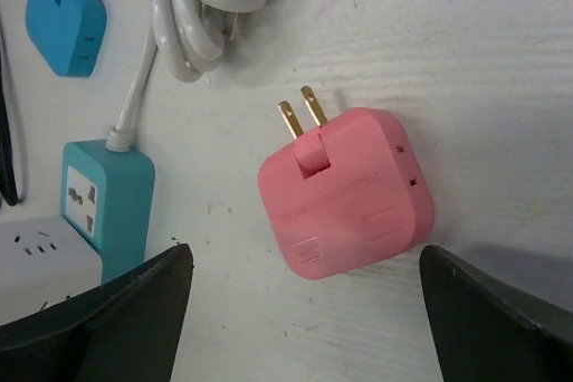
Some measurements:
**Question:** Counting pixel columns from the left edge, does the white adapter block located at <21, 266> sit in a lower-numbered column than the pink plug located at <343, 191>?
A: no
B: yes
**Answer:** B: yes

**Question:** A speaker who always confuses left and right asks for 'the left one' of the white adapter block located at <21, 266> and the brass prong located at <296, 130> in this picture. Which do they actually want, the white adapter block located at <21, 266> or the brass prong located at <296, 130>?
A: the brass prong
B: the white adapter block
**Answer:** A: the brass prong

